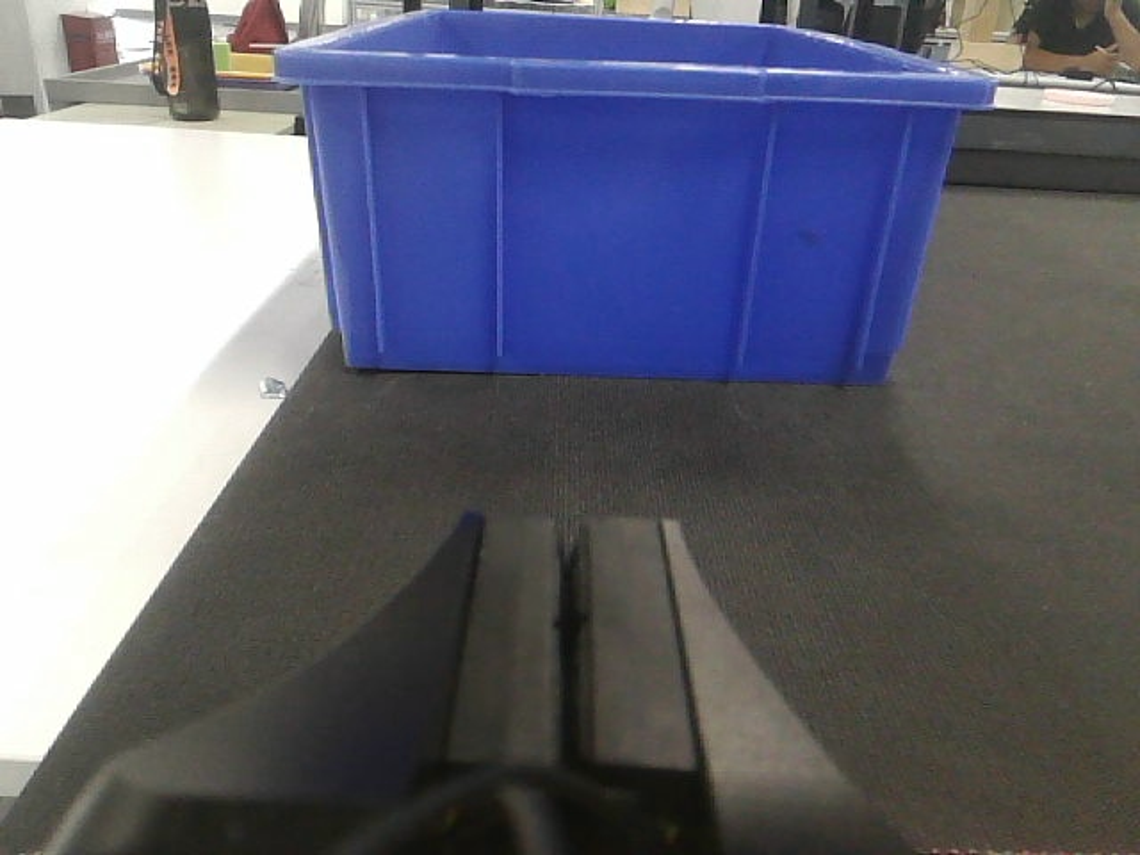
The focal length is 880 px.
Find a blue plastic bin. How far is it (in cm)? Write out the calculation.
Pixel: (560, 195)
Edges: (315, 186), (935, 205)
Span in pixels = sqrt((935 - 315)**2 + (205 - 186)**2) = 620 px
Physical span ~ 32.0 cm
Depth = focal length * physical span / span in pixels = 880 * 32.0 / 620 = 45.4 cm
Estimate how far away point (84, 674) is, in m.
0.301
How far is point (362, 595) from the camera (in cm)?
32.3
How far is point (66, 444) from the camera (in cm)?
45.3
